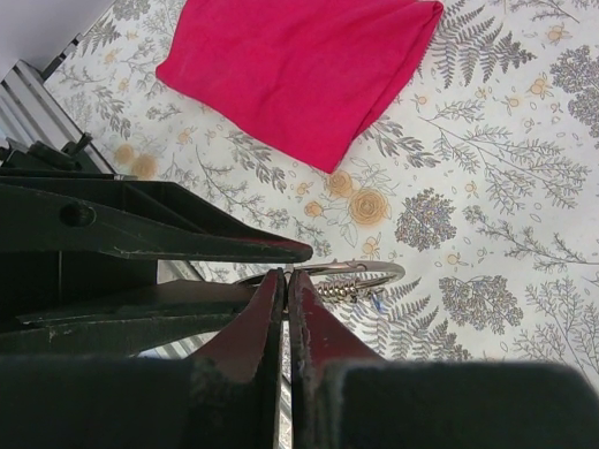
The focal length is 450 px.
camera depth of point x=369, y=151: 47.9 centimeters
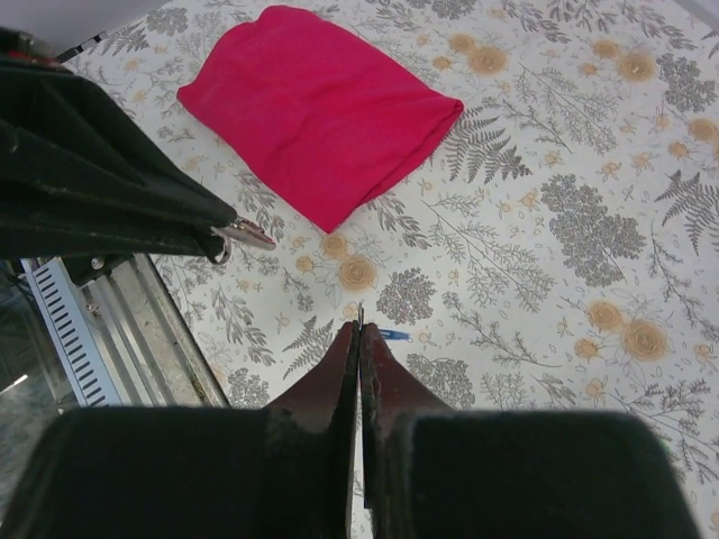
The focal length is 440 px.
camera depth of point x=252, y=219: 49.9 centimeters
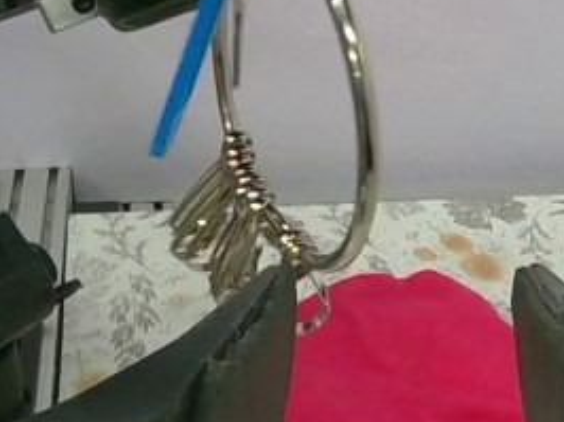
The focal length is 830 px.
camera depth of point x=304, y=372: 59.9 centimeters
